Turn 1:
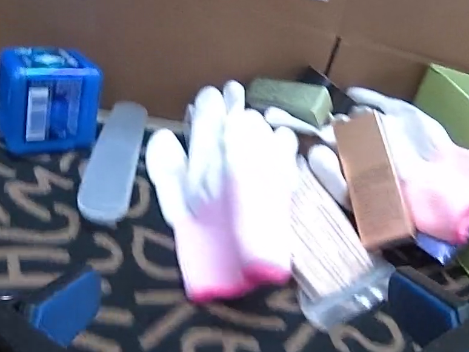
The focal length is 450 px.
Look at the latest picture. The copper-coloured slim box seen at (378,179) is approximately 3 cm in width.
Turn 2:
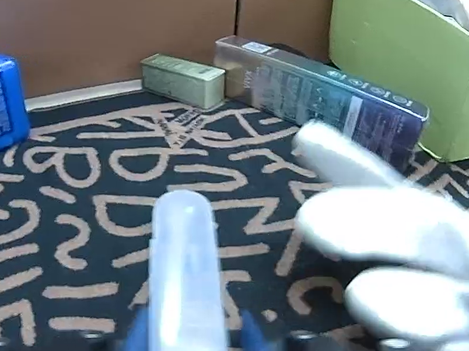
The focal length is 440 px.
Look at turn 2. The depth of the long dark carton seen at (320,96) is 26 cm.
